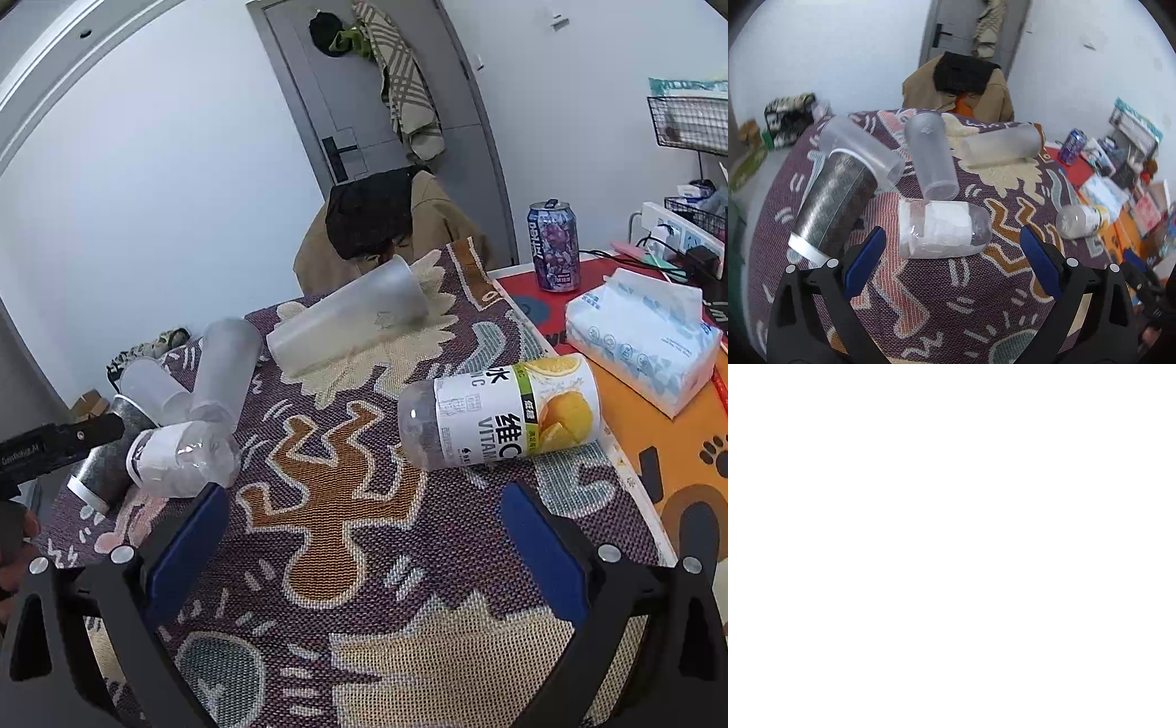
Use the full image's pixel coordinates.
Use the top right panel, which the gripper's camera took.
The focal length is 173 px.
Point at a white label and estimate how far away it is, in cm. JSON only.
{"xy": [943, 229], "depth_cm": 16.9}
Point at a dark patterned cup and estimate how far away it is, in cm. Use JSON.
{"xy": [833, 201], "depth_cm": 15.5}
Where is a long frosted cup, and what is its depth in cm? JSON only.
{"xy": [1002, 145], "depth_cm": 34.7}
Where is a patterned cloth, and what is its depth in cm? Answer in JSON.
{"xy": [941, 302], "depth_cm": 16.4}
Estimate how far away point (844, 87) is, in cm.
121.2
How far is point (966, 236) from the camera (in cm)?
17.3
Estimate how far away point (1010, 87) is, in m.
1.489
